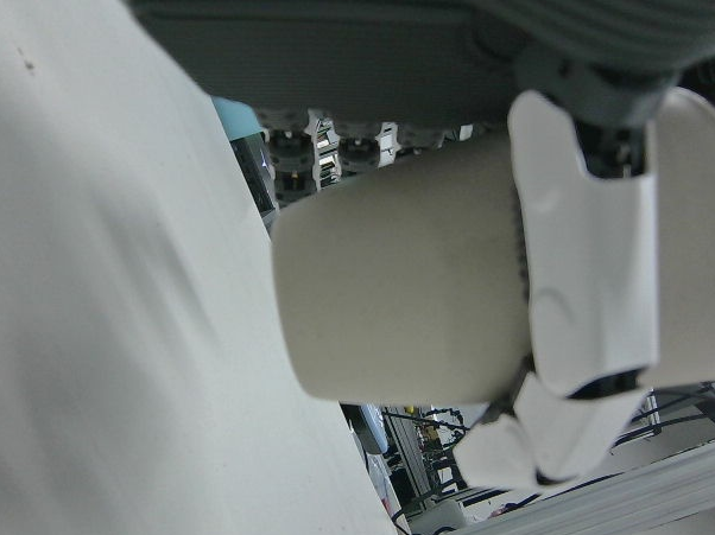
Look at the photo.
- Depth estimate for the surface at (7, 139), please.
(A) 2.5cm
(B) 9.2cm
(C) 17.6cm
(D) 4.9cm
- C
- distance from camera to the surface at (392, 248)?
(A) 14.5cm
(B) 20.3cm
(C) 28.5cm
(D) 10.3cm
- D
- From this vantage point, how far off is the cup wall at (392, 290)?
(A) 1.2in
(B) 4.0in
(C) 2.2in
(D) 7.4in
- B
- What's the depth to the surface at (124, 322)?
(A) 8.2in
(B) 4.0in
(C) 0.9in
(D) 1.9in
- A
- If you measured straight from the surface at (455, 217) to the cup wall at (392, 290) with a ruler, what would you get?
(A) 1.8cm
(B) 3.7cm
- A
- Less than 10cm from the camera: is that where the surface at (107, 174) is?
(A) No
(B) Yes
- A
